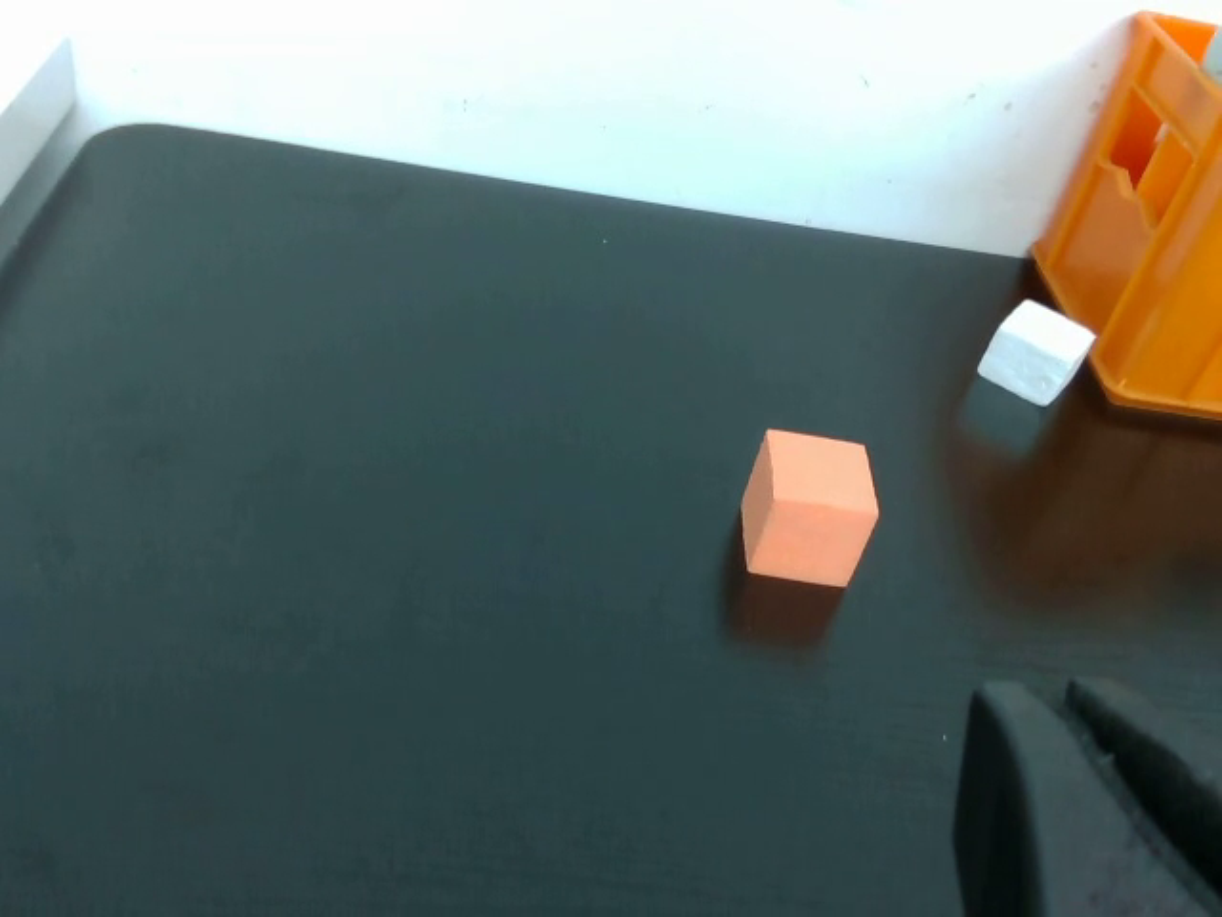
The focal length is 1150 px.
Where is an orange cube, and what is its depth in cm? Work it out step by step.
Pixel: (808, 501)
Edges: (798, 579), (821, 437)
Apparent span = √((821 - 798)² + (579 - 437)²) = 144 px
Actual span ≈ 5.1 cm
Depth = focal length · actual span / apparent span = 1150 · 5.1 / 144 = 40.7 cm
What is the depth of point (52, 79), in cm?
55.9
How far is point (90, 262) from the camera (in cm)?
48.3
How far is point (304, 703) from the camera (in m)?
0.333
